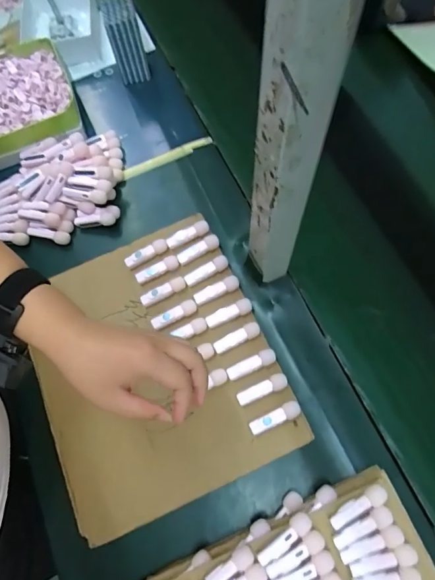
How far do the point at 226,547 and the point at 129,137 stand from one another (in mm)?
640

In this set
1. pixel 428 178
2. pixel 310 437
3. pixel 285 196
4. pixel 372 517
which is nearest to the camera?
pixel 285 196

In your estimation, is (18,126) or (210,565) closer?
(210,565)

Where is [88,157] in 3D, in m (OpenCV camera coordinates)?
(-0.199, -0.206, 0.622)

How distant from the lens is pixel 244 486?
1.580ft

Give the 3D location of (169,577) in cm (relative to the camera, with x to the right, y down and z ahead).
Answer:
(-5.0, 30.1, 42.0)

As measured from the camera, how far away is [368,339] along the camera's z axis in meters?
0.531

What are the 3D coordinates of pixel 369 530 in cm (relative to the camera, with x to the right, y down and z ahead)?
(15.1, 23.8, 39.8)

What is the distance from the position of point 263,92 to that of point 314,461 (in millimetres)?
405

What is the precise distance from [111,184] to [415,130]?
0.501 meters

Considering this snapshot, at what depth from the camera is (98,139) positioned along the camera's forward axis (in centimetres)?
64.6

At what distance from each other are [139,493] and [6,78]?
2.142 ft

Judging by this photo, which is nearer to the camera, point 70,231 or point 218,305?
point 218,305

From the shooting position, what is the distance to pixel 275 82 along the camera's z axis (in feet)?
0.870

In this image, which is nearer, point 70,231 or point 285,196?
point 285,196

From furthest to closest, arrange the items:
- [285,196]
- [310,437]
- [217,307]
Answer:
[217,307]
[310,437]
[285,196]

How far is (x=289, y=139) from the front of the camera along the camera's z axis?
0.975 ft

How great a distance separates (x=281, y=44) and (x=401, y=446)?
450 mm

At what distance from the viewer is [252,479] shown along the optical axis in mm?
484

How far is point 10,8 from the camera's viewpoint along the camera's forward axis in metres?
0.804

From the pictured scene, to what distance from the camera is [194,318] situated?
53.7cm

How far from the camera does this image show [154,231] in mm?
597

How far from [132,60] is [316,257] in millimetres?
448
